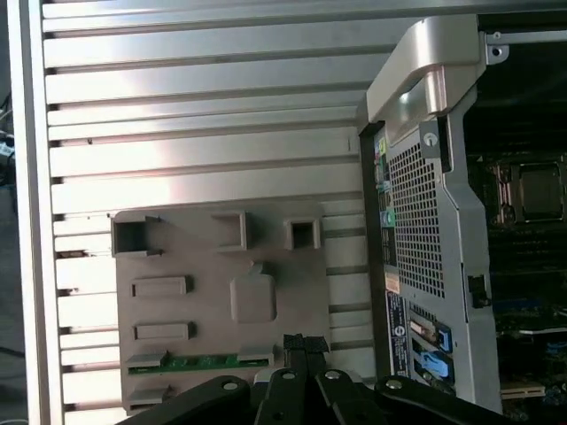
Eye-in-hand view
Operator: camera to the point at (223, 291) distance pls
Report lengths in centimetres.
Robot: 36.2 cm
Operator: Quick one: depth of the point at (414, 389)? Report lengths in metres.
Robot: 0.105 m
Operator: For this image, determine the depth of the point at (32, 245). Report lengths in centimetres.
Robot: 36.7 cm
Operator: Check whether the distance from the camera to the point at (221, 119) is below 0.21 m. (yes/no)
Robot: No
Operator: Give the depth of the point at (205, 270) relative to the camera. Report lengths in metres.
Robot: 0.363 m
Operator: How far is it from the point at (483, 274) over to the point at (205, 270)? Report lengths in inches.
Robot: 10.0 in
